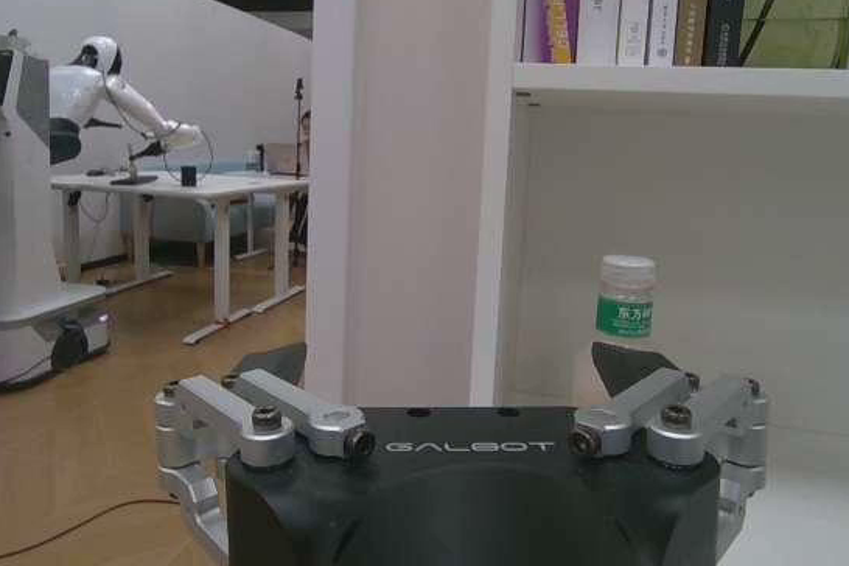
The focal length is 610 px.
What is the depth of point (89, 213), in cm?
414.9
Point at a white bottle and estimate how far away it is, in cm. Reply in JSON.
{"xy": [622, 325], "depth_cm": 45.8}
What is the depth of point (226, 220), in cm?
310.4
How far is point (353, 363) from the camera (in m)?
0.776
